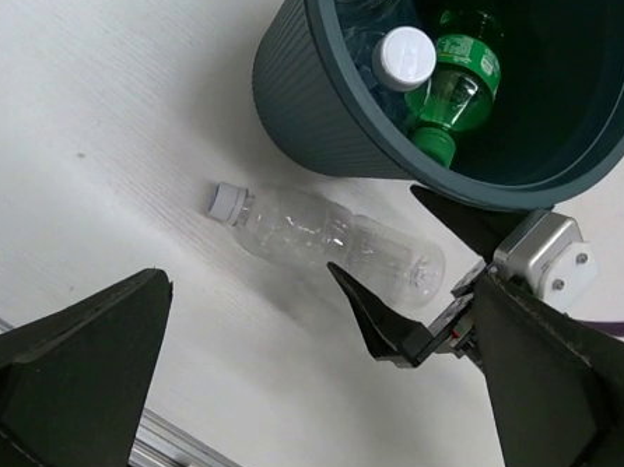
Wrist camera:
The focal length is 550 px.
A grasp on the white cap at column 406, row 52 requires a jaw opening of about 3 cm.
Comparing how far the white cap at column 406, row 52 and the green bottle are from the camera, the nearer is the white cap.
